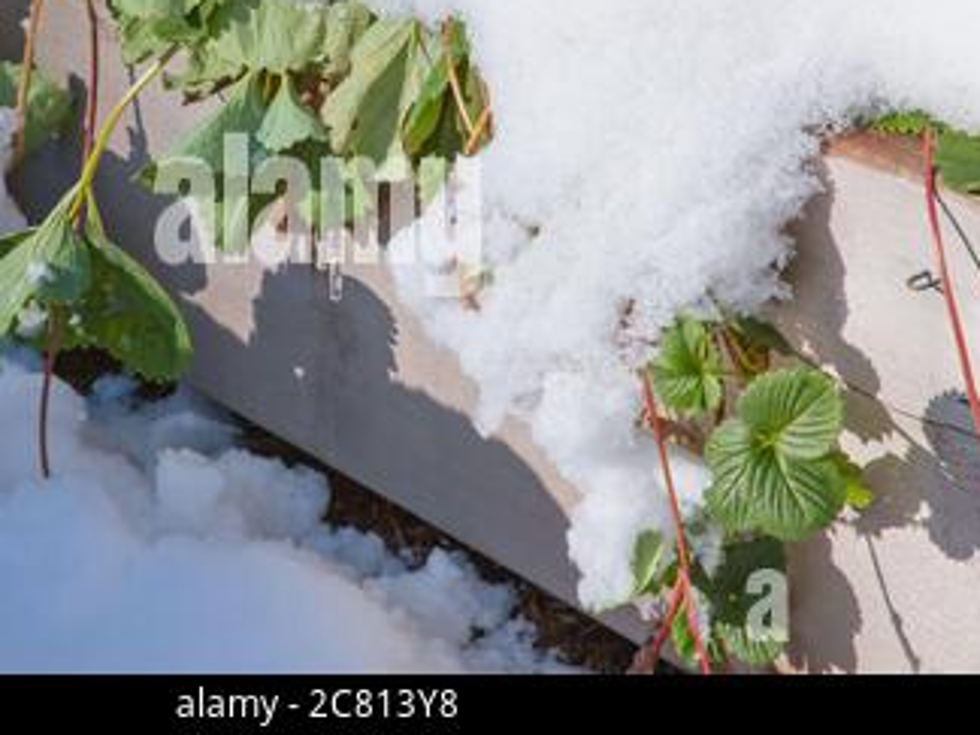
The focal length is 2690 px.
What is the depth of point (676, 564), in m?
0.995
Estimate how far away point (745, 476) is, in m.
0.942
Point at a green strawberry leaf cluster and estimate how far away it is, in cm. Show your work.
Pixel: (748, 479)
Endpoints: (733, 660), (754, 319)
Size in the image = sqrt((754 - 733)**2 + (660 - 319)**2) = 342 px
Actual size ~ 12.3 cm
Distance from the camera = focal length * actual size / size in the image = 2690 * 12.3 / 342 = 96.7 cm
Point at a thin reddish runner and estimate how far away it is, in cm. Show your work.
Pixel: (682, 542)
Endpoints: (645, 373), (703, 672)
Size in the image = sqrt((703 - 645)**2 + (672 - 373)**2) = 305 px
Actual size ~ 11.3 cm
Distance from the camera = focal length * actual size / size in the image = 2690 * 11.3 / 305 = 99.7 cm
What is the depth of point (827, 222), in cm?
95.3
